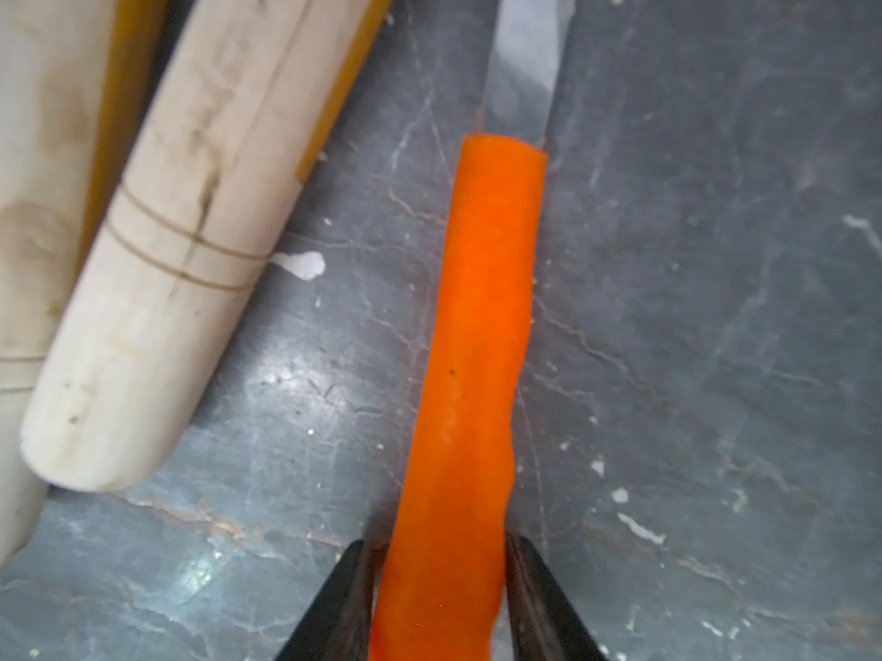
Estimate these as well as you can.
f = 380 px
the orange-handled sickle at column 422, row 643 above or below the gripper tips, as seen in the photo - below
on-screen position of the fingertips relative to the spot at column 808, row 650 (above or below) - above
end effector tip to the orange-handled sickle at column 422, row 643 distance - 2 centimetres
